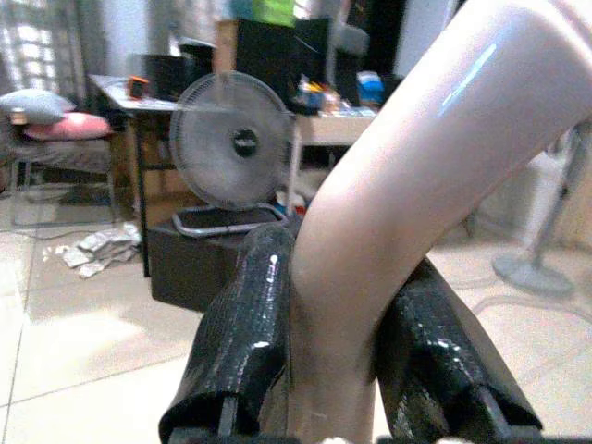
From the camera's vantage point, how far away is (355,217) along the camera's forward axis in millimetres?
63

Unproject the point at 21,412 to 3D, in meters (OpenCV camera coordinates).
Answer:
(-0.658, 0.465, 0.914)

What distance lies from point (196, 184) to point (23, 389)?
2.248 feet

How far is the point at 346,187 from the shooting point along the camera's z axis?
6.5cm

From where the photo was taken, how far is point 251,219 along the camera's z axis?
4.233 ft

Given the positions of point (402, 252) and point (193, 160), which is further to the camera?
point (193, 160)

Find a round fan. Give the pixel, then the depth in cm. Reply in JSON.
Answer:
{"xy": [231, 144], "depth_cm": 115.9}

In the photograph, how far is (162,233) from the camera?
1199 mm

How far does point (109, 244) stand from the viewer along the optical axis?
147.9 centimetres

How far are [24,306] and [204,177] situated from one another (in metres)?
0.734

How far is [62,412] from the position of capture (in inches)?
36.17

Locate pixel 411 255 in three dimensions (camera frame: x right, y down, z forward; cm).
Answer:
(2.0, 0.6, 6.5)

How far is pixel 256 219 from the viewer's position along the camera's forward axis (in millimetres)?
1298

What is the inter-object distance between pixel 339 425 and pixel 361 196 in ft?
0.168

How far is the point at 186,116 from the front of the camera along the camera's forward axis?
1.070 meters

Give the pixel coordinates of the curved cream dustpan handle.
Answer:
(416,166)

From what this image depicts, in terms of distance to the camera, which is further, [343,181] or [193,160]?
[193,160]

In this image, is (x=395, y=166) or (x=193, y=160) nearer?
(x=395, y=166)
